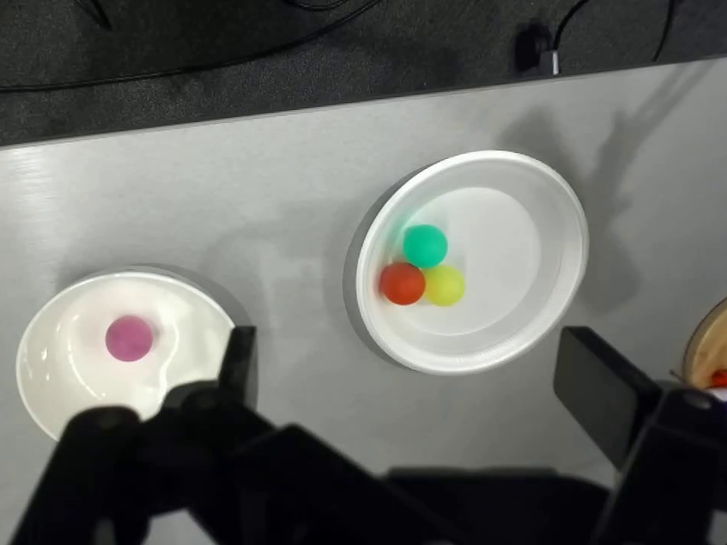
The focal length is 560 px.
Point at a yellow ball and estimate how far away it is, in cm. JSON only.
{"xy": [444, 284], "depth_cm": 50.8}
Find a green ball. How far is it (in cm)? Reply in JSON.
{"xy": [425, 246], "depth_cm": 49.4}
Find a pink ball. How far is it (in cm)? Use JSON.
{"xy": [129, 338], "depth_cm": 47.1}
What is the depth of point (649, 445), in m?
0.09
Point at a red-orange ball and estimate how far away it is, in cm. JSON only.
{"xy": [403, 283], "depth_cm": 49.0}
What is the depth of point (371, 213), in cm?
50.6
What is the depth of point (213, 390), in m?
0.12
